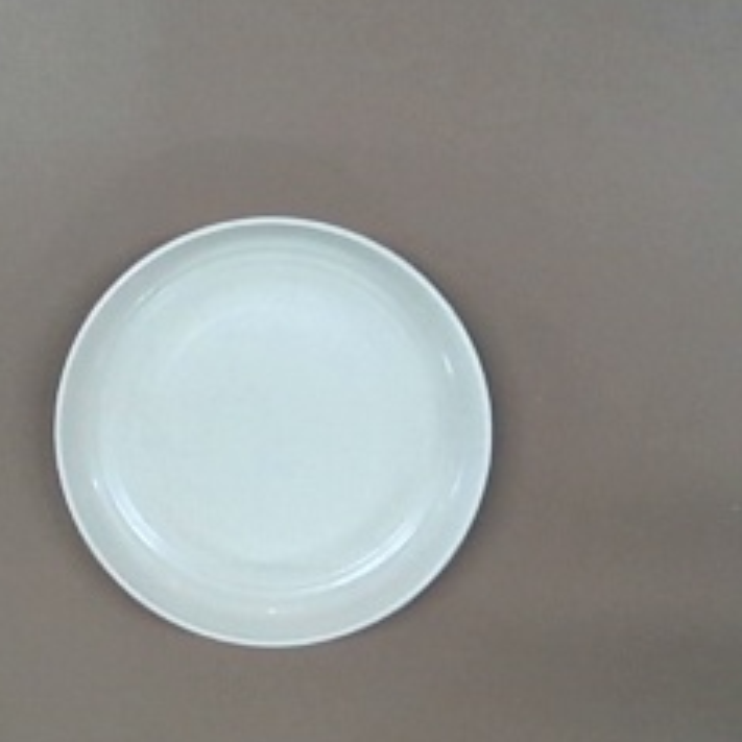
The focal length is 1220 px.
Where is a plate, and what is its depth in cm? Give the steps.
Position in the image: (273, 411)
Edges: (57, 432), (489, 432)
Apparent span = 489 - 57 = 432 px
Actual span ≈ 19.7 cm
Depth = focal length × actual span / apparent span = 1220 × 19.7 / 432 = 55.6 cm
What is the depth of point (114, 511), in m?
0.572
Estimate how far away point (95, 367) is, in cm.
55.8
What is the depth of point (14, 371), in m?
0.574
